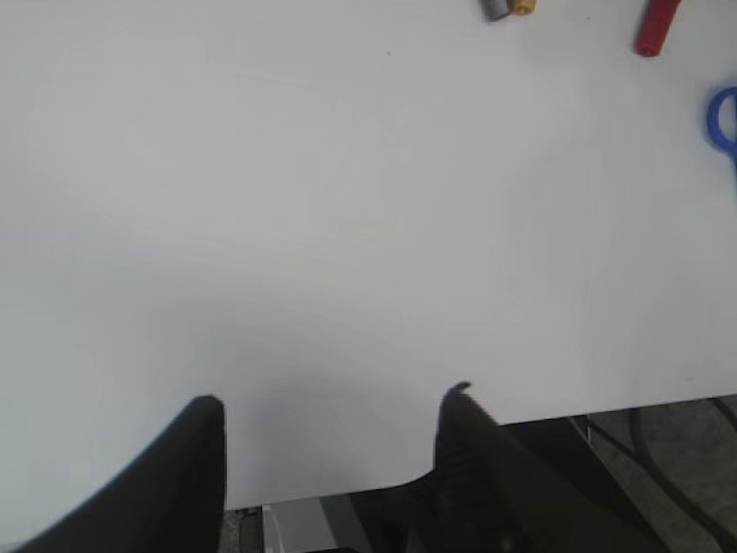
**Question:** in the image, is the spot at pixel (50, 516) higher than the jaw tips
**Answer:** nope

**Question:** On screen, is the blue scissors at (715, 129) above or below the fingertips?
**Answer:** above

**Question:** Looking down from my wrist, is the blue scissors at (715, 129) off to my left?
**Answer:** nope

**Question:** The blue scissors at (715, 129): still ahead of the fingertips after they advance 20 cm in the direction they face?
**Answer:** yep

